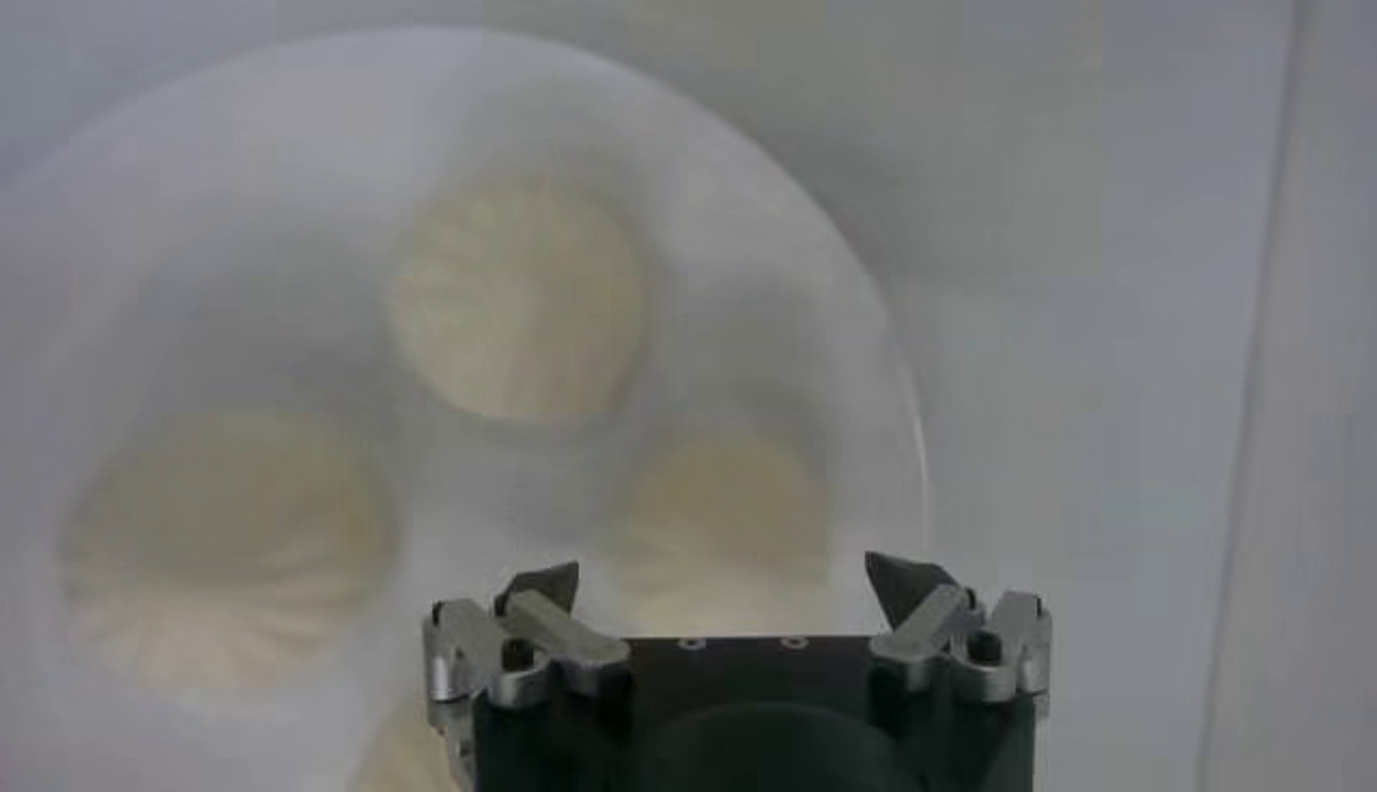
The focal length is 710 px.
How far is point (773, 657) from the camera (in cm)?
16.0
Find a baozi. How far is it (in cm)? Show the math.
Pixel: (721, 504)
Endpoints: (615, 535), (826, 528)
Size in the image = sqrt((826 - 615)**2 + (535 - 528)**2) = 211 px
Actual size ~ 7.9 cm
Depth = focal length * actual size / size in the image = 710 * 7.9 / 211 = 26.6 cm
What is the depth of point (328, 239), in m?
0.219
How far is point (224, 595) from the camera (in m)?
0.214
